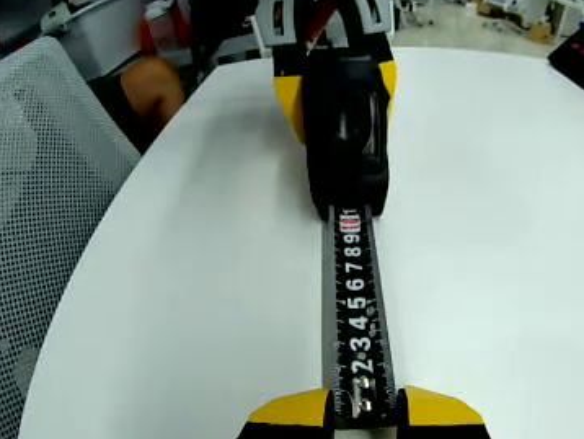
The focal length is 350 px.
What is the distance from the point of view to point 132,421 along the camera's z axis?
0.131 m

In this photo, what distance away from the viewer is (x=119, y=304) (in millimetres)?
186

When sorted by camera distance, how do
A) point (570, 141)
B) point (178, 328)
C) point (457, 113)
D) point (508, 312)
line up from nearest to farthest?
point (508, 312), point (178, 328), point (570, 141), point (457, 113)

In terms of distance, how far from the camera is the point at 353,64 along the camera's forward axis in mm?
187

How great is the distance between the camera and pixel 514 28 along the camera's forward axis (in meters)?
2.959

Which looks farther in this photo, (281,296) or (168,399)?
(281,296)

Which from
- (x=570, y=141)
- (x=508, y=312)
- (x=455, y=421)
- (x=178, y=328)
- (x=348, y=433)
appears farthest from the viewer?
(x=570, y=141)

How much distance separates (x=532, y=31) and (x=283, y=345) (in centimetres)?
431.8

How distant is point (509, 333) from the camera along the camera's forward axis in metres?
0.129

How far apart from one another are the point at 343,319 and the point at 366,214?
0.070m

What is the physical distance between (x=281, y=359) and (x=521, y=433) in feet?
0.356

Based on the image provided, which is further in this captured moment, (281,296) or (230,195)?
(230,195)

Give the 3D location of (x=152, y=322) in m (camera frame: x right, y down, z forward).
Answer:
(-0.079, 0.055, 0.174)

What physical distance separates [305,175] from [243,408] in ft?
0.548

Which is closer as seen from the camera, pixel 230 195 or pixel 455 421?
pixel 455 421

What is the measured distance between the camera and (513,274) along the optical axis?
15.3 centimetres

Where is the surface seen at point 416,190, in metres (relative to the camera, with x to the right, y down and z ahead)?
(0.083, -0.020, 0.220)

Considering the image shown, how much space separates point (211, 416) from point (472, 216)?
18.3 cm

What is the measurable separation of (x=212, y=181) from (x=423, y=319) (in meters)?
0.185

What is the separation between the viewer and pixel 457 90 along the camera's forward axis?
13.25 inches

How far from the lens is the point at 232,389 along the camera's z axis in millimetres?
140

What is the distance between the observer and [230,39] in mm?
1002

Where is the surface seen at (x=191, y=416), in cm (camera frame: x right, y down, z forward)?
(-4.9, 8.6, 13.1)
